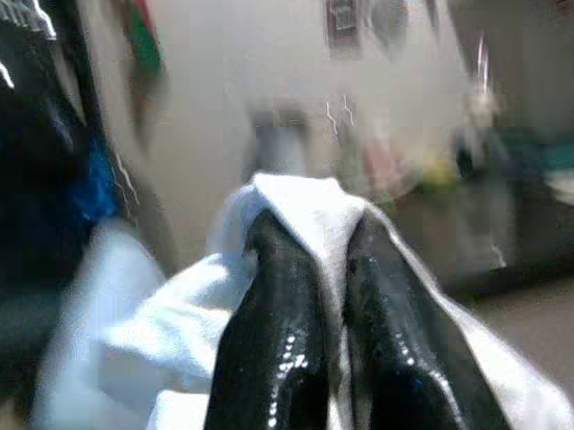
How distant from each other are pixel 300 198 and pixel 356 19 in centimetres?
101.7

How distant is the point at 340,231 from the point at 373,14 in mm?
1043

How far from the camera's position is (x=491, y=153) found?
1.04 meters

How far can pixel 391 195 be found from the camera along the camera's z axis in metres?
1.02

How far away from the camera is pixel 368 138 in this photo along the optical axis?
101.0cm

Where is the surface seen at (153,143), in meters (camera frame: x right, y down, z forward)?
(-0.305, -0.164, 0.958)

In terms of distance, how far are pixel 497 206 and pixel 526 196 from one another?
0.211 ft

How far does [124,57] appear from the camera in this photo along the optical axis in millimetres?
915

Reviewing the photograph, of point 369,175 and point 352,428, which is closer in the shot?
point 352,428

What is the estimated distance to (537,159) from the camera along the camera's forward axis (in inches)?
41.58

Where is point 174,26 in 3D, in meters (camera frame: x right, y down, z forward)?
(-0.249, -0.416, 0.919)

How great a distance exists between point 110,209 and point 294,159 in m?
0.38

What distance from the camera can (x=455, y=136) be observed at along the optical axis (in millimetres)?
1086

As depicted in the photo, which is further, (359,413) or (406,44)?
(406,44)

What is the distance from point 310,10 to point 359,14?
119 millimetres

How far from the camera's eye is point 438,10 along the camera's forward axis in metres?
1.01

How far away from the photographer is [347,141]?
1.01 metres

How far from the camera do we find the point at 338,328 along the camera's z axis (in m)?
0.07

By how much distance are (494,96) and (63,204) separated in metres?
1.03

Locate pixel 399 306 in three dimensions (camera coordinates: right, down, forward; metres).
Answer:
(0.017, 0.014, 0.065)

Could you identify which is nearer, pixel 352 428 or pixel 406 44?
pixel 352 428
